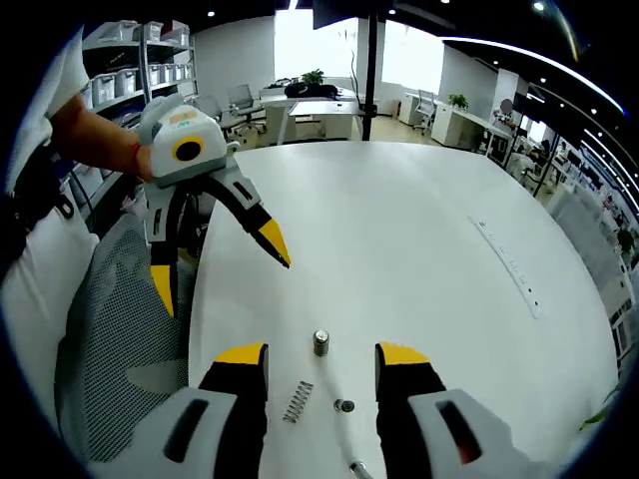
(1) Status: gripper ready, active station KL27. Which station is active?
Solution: KL27
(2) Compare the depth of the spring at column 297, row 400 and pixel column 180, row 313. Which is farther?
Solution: Pixel column 180, row 313 lies farther out.
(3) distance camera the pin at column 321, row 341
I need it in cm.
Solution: It's roughly 19.2 centimetres from the lens.
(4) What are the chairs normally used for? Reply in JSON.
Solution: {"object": "chair", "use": "sitting"}
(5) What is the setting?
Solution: It is an open office with desks and shelves.
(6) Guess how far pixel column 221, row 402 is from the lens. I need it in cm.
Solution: 5.1 centimetres from the camera.
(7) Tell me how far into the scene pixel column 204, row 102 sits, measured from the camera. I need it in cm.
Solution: It's 216.8 centimetres away.
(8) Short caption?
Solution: Grippers over small parts
